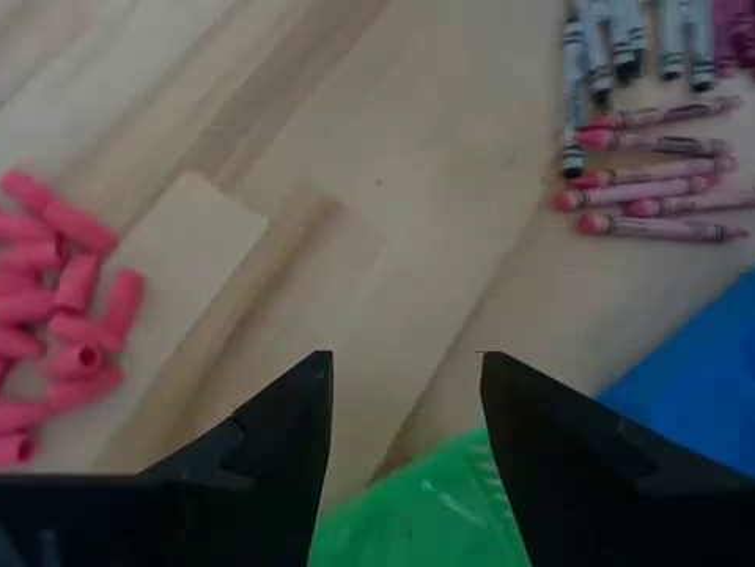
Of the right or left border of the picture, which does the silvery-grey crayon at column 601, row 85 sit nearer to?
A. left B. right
B.
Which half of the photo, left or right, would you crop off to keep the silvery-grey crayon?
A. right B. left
B.
